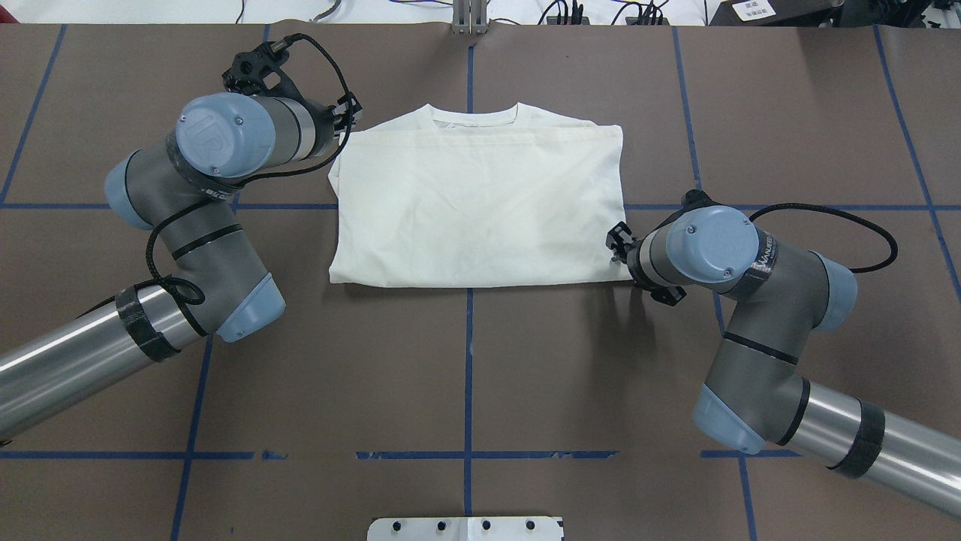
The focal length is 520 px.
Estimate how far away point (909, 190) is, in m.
0.927
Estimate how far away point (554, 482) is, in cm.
74.6
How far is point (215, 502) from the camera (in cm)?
73.3
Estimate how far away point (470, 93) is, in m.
0.983
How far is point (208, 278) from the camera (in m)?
0.539
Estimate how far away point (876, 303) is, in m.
0.849
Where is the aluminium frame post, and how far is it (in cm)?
(469, 16), 99.3 cm
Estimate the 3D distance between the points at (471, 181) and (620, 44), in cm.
42.8
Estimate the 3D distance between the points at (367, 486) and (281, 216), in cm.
46.0
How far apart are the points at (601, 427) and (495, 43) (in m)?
0.737
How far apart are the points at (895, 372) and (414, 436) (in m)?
0.745
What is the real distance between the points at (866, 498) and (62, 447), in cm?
115.0
